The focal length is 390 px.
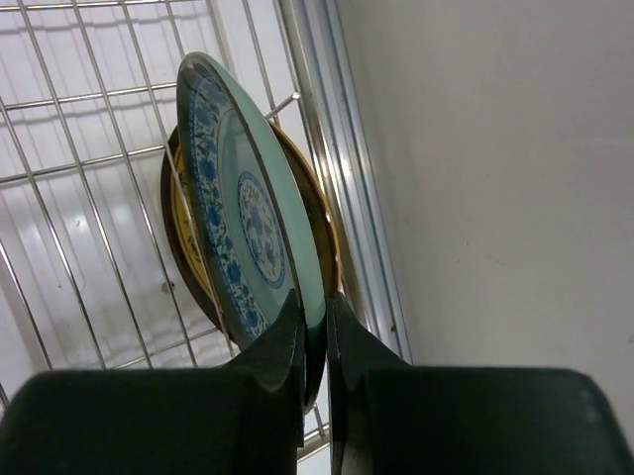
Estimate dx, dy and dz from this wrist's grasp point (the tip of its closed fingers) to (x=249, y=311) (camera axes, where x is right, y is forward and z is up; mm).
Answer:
(-38, 66, -16)

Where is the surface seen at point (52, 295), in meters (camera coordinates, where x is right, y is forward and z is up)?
(-0.180, 0.255, -0.035)

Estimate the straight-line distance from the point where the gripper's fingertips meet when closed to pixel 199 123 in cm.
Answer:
11.1

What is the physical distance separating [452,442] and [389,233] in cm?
39.0

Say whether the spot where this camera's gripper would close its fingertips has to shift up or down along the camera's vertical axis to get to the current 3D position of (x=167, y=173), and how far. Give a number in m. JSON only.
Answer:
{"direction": "up", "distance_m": 0.067}

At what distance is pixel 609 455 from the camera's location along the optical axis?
29 millimetres

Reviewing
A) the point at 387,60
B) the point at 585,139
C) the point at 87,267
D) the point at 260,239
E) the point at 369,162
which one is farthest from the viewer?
the point at 369,162

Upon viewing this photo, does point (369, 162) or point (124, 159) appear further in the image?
point (369, 162)

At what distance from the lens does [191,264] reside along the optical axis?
270 mm

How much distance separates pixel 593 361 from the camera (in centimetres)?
24.5

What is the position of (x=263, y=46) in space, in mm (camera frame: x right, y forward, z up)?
(-49, 307, 156)

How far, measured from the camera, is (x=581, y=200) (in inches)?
8.80

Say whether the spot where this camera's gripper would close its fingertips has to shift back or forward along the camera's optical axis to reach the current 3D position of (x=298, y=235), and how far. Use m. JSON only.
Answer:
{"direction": "back", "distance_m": 0.033}

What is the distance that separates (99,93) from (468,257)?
298mm

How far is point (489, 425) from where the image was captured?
0.101 ft

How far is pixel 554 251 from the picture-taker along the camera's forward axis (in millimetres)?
248

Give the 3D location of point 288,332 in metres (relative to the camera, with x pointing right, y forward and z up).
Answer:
(-0.009, 0.100, -0.023)

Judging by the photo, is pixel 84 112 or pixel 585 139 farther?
pixel 84 112

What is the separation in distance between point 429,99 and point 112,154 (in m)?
0.238

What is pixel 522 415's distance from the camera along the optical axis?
0.031m

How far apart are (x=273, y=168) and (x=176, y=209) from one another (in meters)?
0.170

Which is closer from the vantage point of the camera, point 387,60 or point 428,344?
point 387,60

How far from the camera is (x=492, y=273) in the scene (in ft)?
0.988

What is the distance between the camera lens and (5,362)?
254 mm

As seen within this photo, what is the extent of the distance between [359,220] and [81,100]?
0.239m

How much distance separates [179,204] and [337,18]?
0.743 ft

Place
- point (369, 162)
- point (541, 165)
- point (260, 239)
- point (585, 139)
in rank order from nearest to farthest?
point (260, 239) → point (585, 139) → point (541, 165) → point (369, 162)
